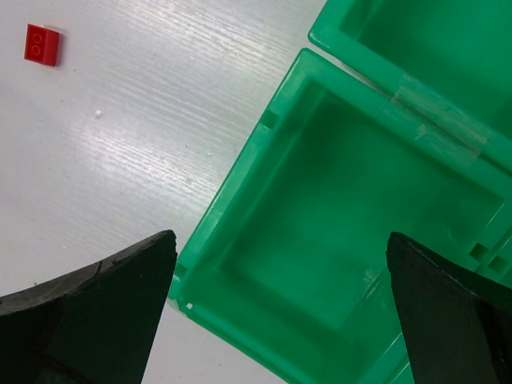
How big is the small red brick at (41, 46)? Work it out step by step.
True size ≈ 2.4 cm
Opposite edges: (39, 63), (44, 27)
Size in the image = sqrt((44 - 39)^2 + (63 - 27)^2) = 36 px
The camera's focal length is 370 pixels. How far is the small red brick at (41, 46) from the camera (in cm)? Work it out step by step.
Depth = focal length * true size / size in the image = 370 * 2.4 / 36 = 24.7 cm
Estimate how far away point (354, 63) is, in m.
0.157
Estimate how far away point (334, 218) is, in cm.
24.9
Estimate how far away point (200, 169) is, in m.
0.258
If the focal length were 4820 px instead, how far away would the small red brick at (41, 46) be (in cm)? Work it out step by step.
Depth = focal length * true size / size in the image = 4820 * 2.4 / 36 = 321.3 cm
